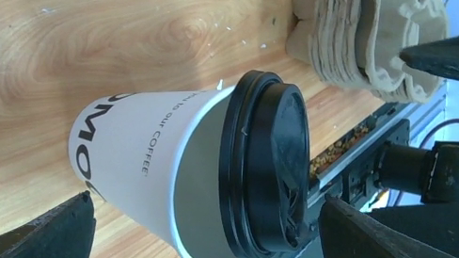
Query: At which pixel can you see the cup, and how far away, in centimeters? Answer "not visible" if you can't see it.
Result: (181, 174), 16.3 centimetres
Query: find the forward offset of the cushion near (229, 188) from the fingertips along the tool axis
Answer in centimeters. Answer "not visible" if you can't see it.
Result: not visible
